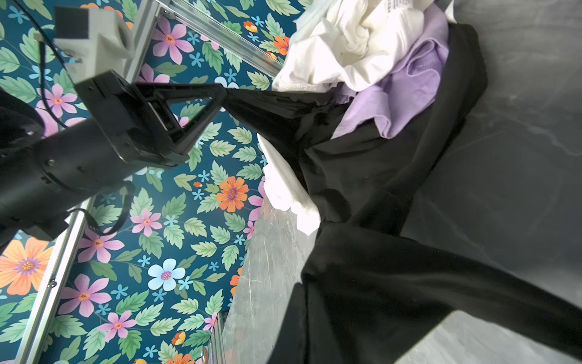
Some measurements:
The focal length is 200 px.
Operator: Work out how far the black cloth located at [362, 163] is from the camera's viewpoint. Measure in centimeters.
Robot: 21.1
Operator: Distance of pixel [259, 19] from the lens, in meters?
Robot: 0.455
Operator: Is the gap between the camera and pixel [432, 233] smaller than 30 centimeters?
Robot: Yes
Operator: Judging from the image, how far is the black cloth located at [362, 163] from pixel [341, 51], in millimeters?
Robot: 119
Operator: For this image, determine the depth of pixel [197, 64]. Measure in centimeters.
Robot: 54.4
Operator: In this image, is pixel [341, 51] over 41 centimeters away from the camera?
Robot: No
